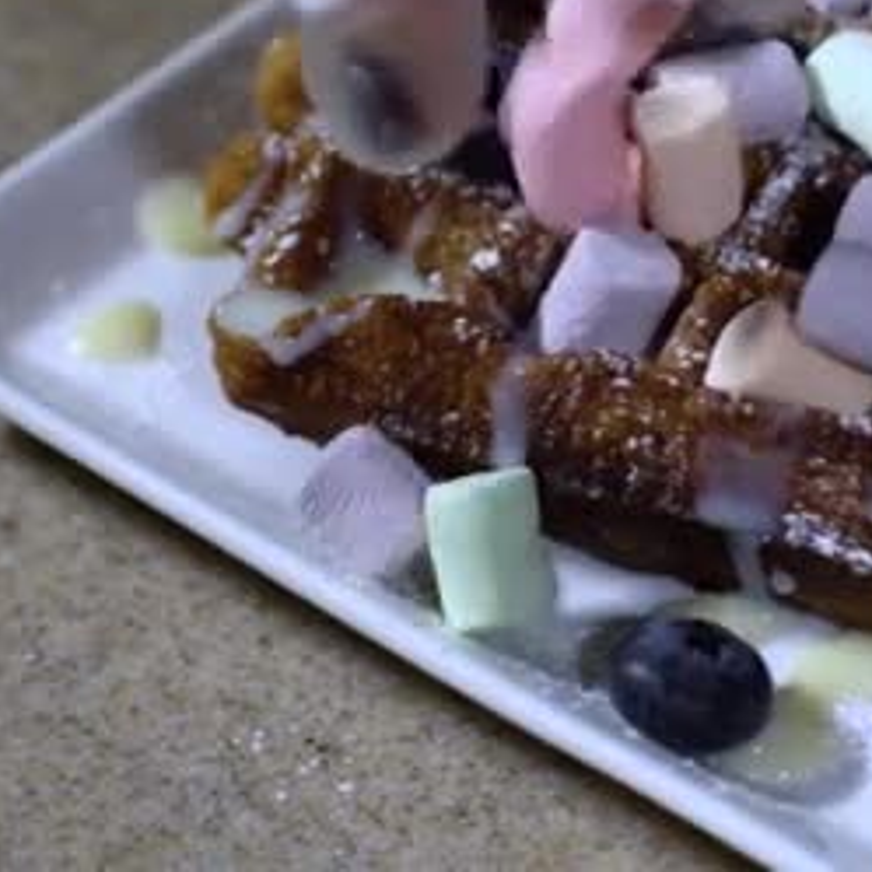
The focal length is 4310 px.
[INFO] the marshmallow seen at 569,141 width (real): 0.011 meters.
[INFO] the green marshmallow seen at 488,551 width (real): 0.010 meters.
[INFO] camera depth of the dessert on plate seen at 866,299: 0.384 meters.
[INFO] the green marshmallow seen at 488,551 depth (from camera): 0.382 meters.
